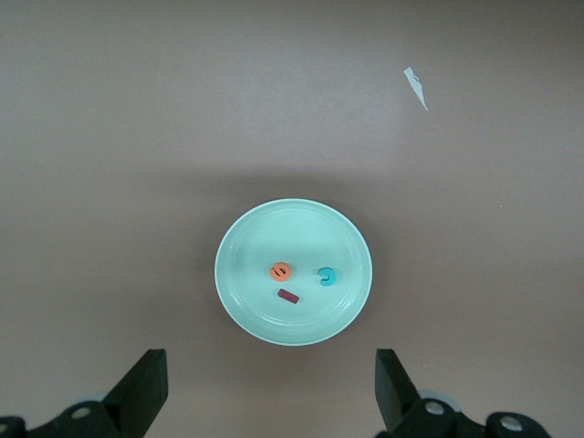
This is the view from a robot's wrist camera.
- the spot at (53,344) camera range: 499 mm
- green plate pixel: (247,238)
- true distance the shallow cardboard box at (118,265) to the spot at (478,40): no shallow cardboard box visible
- the spot at (544,405) distance from viewpoint: 519 mm
